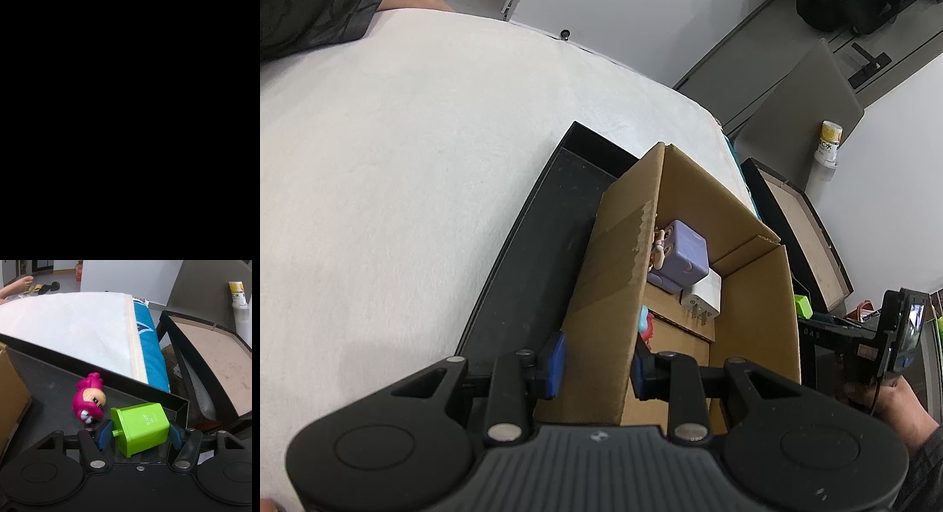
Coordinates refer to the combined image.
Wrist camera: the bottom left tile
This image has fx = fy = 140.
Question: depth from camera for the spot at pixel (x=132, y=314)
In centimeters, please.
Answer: Roughly 32.1 centimeters

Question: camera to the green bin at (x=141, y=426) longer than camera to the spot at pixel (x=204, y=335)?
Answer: No

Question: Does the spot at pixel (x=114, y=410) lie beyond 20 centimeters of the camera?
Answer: No

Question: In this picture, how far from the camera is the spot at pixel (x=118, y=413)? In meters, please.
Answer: Roughly 0.121 meters

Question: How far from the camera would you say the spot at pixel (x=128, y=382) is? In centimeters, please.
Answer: Roughly 18.2 centimeters

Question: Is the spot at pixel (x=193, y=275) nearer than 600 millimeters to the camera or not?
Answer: Yes

